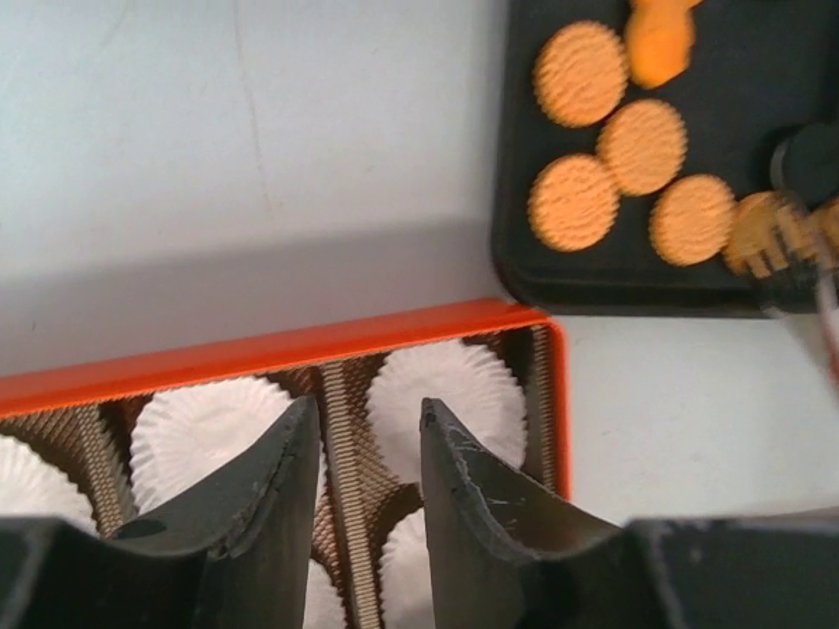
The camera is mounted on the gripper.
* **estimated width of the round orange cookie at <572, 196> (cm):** 5
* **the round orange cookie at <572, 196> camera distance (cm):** 31
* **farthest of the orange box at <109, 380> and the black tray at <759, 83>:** black tray
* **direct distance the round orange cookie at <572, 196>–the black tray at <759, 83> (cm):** 14
